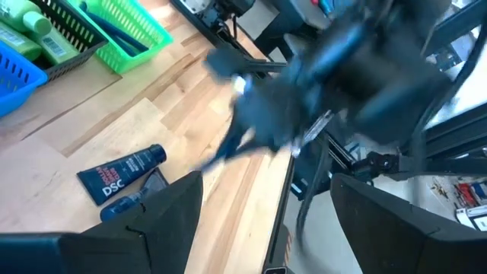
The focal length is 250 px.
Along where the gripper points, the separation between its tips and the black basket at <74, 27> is 27.0 centimetres.
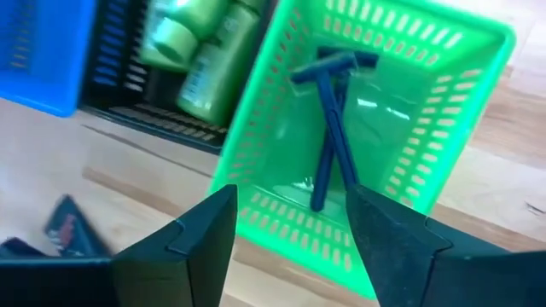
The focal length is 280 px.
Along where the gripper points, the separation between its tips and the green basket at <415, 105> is 9.2 centimetres.
